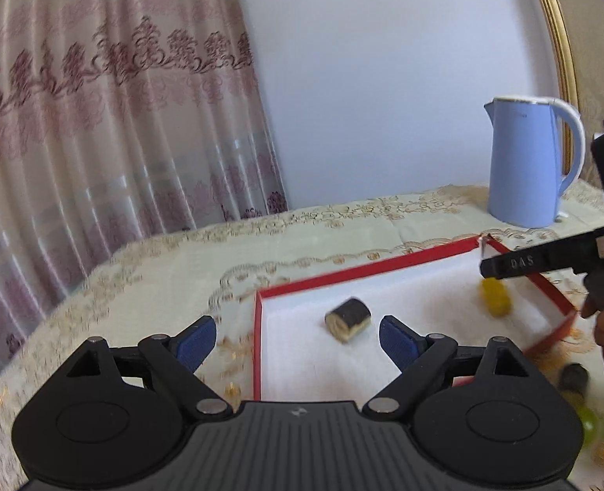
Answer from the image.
**Question:** distance from camera to pixel (256,354)? Round it.
**Answer:** about 25 centimeters

**Question:** How far apart are pixel (425,243) and pixel (341,179) in real space, point to point? Round it.
**Answer:** about 92 centimeters

**Question:** whether pixel (255,383) is farther from the viewer than pixel (425,243)
**Answer:** no

**Question:** Quick sanity check: pixel (341,179) more than 170 centimeters out from the camera?
**Answer:** no

